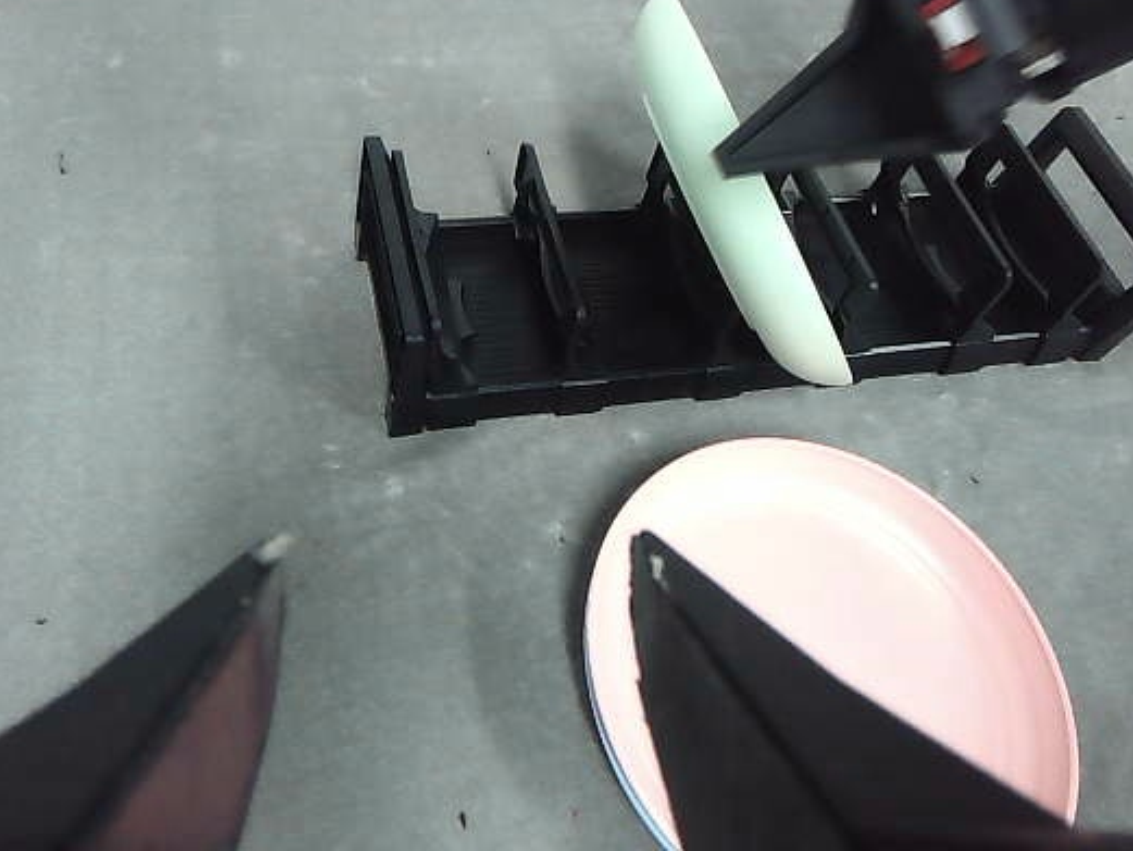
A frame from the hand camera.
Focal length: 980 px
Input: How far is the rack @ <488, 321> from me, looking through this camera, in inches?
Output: 19.4 in.
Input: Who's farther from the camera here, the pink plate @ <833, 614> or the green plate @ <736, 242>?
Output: The pink plate.
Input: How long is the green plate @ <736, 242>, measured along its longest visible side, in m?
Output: 0.172 m.
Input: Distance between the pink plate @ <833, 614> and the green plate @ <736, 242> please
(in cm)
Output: 17.9 cm.
